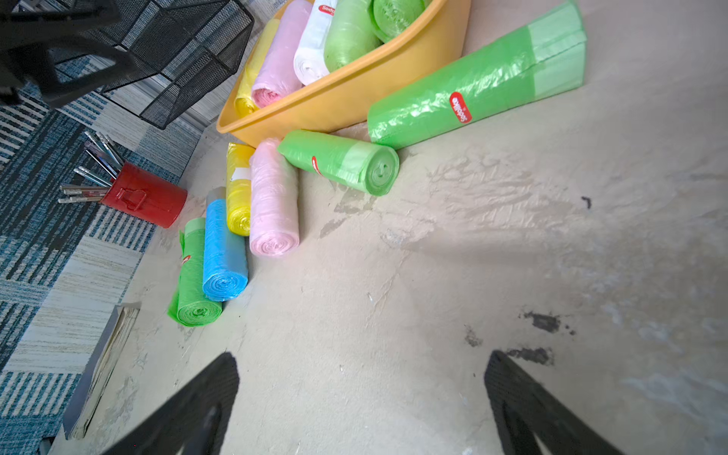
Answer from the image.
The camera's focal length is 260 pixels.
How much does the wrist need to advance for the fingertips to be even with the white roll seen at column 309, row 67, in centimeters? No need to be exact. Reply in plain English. 24 centimetres forward.
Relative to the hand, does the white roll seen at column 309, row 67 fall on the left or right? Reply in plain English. Going by the photo, left.
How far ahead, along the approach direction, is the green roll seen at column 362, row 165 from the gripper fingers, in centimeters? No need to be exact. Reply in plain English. 15 centimetres in the pointing direction.
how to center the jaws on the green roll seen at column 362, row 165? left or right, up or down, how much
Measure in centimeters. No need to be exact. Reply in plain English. You'd go 0 centimetres right and 4 centimetres up.
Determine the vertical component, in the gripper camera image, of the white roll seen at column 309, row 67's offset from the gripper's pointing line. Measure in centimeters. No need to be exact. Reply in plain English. A correction of 11 centimetres up.
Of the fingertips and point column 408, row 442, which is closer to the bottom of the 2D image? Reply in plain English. Point column 408, row 442 is nearer the bottom of the 2D image than the fingertips.
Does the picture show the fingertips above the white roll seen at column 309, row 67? No.
